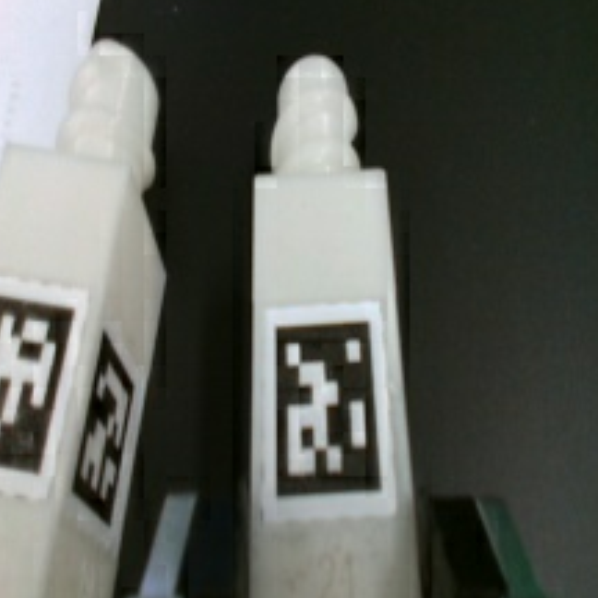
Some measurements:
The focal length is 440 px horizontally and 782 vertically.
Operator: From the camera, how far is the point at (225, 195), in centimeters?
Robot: The point at (225, 195) sits about 13.1 centimeters away.
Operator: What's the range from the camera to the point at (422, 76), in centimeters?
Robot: It's roughly 14.5 centimeters from the lens.
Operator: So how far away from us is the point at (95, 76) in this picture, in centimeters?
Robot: The camera is 11.3 centimeters from the point at (95, 76).
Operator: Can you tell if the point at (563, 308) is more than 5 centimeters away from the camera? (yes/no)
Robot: Yes
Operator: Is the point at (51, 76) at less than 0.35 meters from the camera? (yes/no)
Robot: Yes
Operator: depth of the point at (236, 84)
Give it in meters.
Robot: Looks like 0.144 meters.
